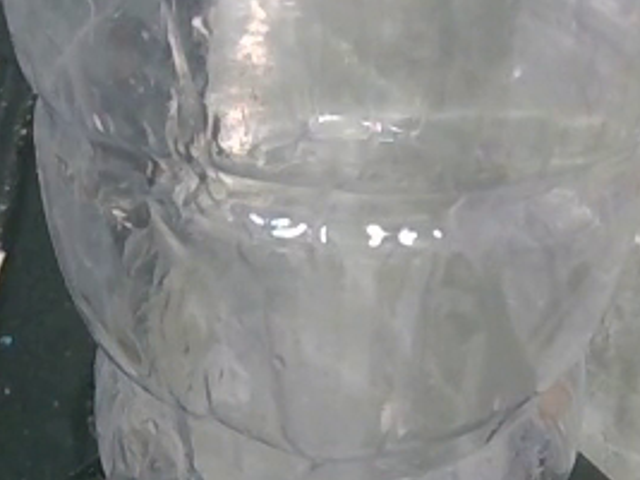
### I'd like the distance from the camera to the surface at [49, 445]. (in centimetres)
26.2

### For this image, determine the depth of the surface at [5, 445]. (in centimetres)
26.2

### Quick sanity check: the surface at [617, 411] more than 10 centimetres out from the camera?
Yes.

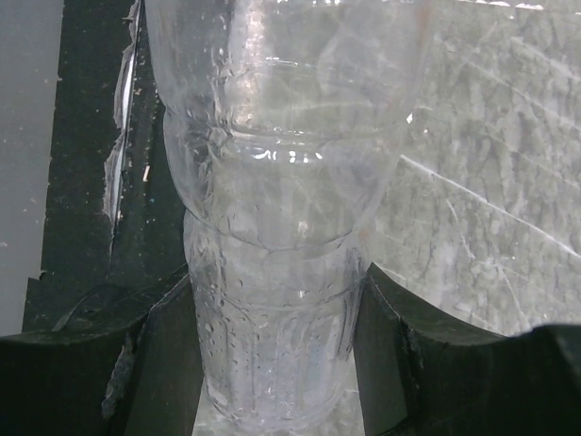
### I'd like the distance from the camera to the surface at [104, 170]. (in centimetres)
26.6

### For this image, determine the depth of the surface at [52, 127]. (in centimetres)
26.7

### Quick sanity check: the surface at [496, 204] more than 10 centimetres out from the camera?
Yes.

